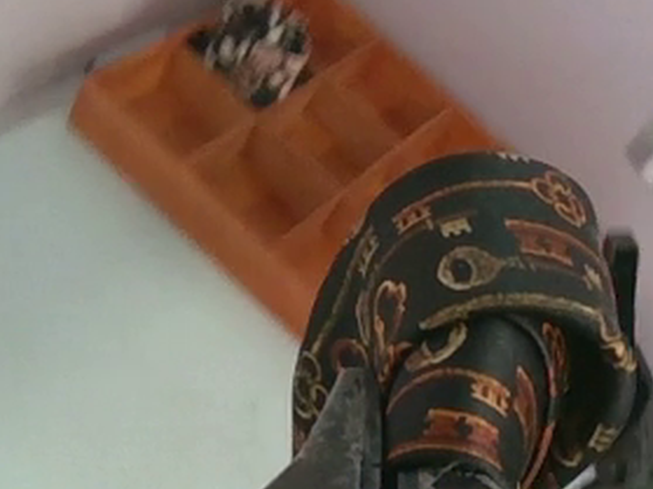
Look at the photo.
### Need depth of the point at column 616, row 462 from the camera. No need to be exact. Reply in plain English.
I'd estimate 31 cm.

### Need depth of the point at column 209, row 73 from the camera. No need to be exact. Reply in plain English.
I'd estimate 75 cm.

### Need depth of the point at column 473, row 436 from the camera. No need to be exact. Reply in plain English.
I'd estimate 11 cm.

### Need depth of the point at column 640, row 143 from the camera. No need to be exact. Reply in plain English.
I'd estimate 34 cm.

